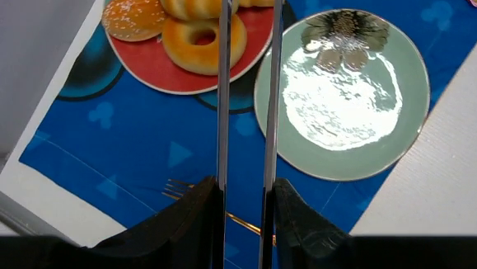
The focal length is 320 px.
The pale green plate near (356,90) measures 16.8 cm across.
